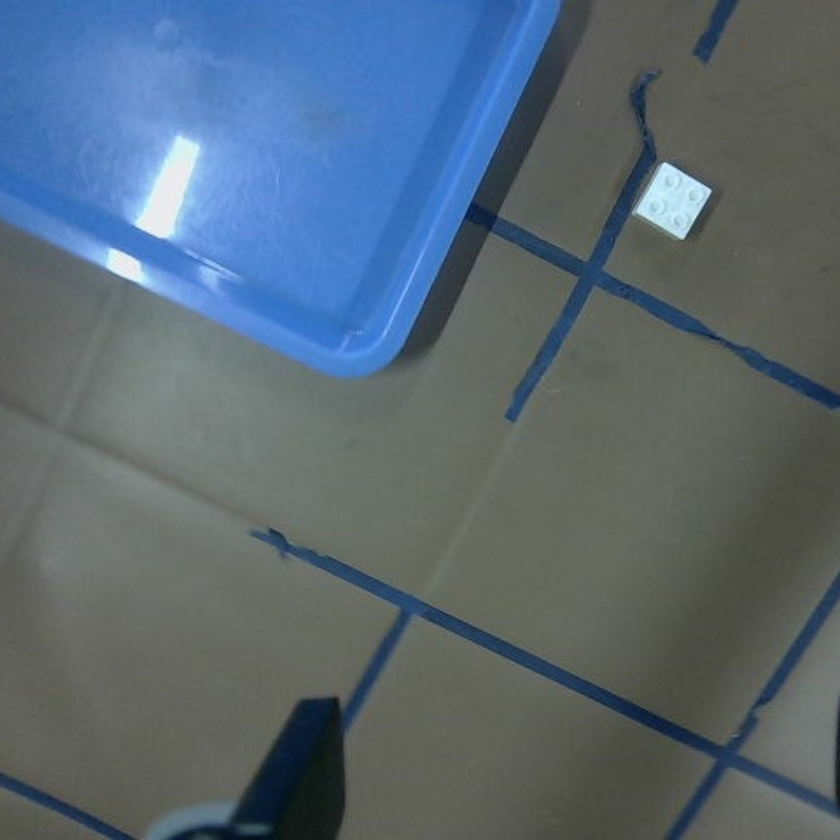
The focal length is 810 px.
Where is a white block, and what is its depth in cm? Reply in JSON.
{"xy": [674, 196], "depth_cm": 45.5}
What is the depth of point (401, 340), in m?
0.457
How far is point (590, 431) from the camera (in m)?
0.501
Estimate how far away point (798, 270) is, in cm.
48.3
